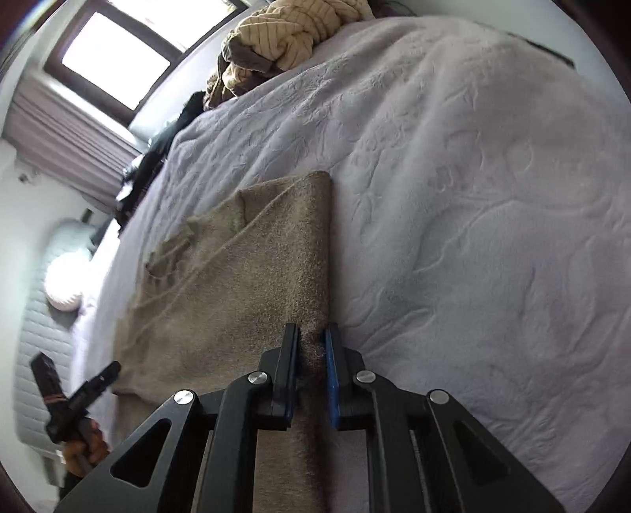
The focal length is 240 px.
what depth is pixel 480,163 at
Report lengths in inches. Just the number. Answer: 3.7
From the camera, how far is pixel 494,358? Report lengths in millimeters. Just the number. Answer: 69
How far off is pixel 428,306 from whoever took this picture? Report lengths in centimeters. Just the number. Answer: 9.9
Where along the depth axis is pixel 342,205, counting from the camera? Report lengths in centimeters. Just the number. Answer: 15.6
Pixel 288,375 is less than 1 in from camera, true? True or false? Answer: false
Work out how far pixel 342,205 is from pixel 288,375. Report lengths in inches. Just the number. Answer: 4.5
